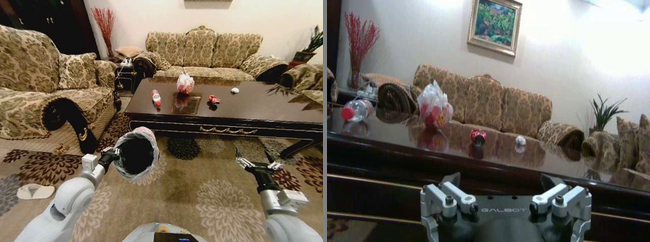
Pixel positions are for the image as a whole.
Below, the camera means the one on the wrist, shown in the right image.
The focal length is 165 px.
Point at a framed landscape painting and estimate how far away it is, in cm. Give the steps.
Position in the image: (494, 24)
Opposite edges: (470, 23), (519, 29)
Size in pixels = sqrt((519 - 470)**2 + (29 - 23)**2) = 49 px
Real size ~ 77.3 cm
Distance from the camera = focal length * real size / size in pixels = 165 * 77.3 / 49 = 260.3 cm
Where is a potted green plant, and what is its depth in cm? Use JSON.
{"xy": [603, 113], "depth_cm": 261.3}
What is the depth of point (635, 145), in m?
1.486
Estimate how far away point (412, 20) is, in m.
2.414
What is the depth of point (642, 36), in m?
2.892
